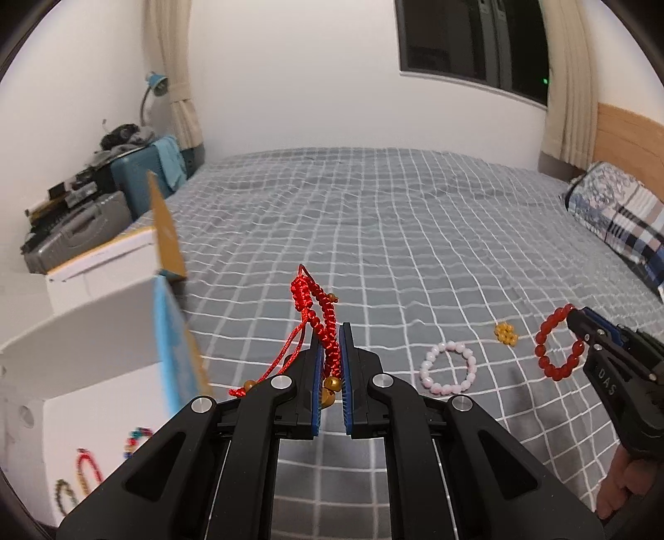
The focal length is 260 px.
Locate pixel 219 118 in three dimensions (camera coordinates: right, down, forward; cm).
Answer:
(-53.3, -74.0, 97.3)

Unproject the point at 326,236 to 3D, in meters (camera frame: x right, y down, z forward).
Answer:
(-0.010, -0.077, 0.544)

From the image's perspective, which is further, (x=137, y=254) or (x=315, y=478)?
(x=137, y=254)

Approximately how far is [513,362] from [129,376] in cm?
49.5

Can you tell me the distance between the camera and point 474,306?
338mm

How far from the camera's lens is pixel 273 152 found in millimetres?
1036

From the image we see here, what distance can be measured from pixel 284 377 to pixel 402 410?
0.038 m

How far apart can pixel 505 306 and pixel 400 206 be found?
430 millimetres

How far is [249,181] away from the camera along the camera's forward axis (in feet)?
2.830

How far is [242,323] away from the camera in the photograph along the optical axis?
0.328m

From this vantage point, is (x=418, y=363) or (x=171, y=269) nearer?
(x=418, y=363)

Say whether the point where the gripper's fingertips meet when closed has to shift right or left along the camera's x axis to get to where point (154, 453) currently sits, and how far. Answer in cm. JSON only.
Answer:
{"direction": "left", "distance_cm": 4.3}

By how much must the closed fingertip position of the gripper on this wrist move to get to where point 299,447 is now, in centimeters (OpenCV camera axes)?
(-2.9, 12.6, 6.4)

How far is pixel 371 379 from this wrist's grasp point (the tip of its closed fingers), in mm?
56

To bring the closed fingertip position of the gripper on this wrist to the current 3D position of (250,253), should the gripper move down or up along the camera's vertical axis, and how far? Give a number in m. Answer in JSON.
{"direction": "up", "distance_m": 0.074}

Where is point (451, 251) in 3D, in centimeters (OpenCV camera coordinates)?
(24.4, -4.4, 47.5)

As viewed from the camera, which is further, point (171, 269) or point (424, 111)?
point (424, 111)

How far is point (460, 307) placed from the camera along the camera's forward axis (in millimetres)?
339

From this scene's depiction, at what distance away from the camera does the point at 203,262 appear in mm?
464

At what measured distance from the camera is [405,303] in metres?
0.350

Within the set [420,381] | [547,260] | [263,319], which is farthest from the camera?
[547,260]

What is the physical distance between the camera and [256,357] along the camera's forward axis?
0.917ft

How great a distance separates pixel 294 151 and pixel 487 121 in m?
0.913

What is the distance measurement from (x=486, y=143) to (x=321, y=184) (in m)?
0.828

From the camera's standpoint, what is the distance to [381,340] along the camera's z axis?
29.8cm

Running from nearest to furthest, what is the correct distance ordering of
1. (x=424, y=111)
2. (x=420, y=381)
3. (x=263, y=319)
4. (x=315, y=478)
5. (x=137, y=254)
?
(x=315, y=478) → (x=420, y=381) → (x=263, y=319) → (x=137, y=254) → (x=424, y=111)

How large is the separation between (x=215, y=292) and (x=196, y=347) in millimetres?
124
